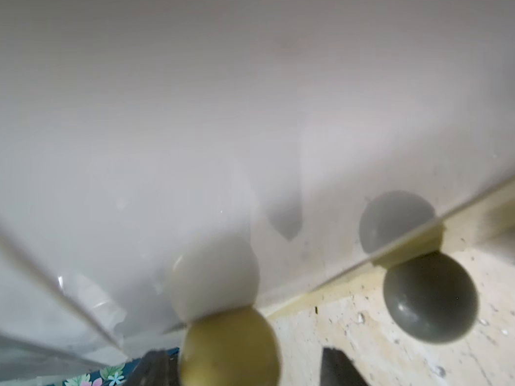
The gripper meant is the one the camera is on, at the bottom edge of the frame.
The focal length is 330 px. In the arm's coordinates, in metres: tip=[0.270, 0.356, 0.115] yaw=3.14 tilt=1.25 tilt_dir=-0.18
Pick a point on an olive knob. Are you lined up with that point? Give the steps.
Olive knob: at (229, 365)
Where the gripper would land, going straight down: (397, 322)
Offset right in the picture ≈ 0.008 m (as if seen from straight overhead; perspective puts the point's pixel left of the landing spot)
Offset up in the picture ≈ 0.009 m (as if seen from straight overhead; perspective puts the point's pixel below the landing spot)
Picture right, in the arm's axes = (cos(yaw), sin(yaw)) = (cos(3.14), sin(3.14)) = (-1.000, 0.002)
Picture up, in the arm's axes = (-sin(yaw), cos(yaw)) = (-0.002, -1.000)
Move = offset right × picture right + offset up × picture up = 0.008 × (-1.000, 0.002) + 0.009 × (-0.002, -1.000) = (-0.008, -0.009) m
Goal = tip + move = (0.270, 0.356) + (-0.008, -0.009) = (0.262, 0.347) m
Distance to move = √((-0.008)² + (-0.009)²) = 0.012 m
Lined up (within 0.02 m)? 0.012 < 0.02, so yes
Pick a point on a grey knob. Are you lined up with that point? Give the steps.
Grey knob: at (430, 299)
Where the gripper would land, going straight down: (397, 322)
Offset right in the picture ≈ 0.008 m
Offset up in the picture ≈ 0.013 m
Picture right, in the arm's axes = (cos(yaw), sin(yaw)) = (cos(3.14), sin(3.14)) = (-1.000, 0.002)
Picture up, in the arm's axes = (-sin(yaw), cos(yaw)) = (-0.002, -1.000)
Move = offset right × picture right + offset up × picture up = 0.008 × (-1.000, 0.002) + 0.013 × (-0.002, -1.000) = (-0.008, -0.013) m
Goal = tip + move = (0.270, 0.356) + (-0.008, -0.013) = (0.262, 0.343) m
Distance to move = √((-0.008)² + (-0.013)²) = 0.015 m
Lined up (within 0.02 m)? 0.015 < 0.02, so yes
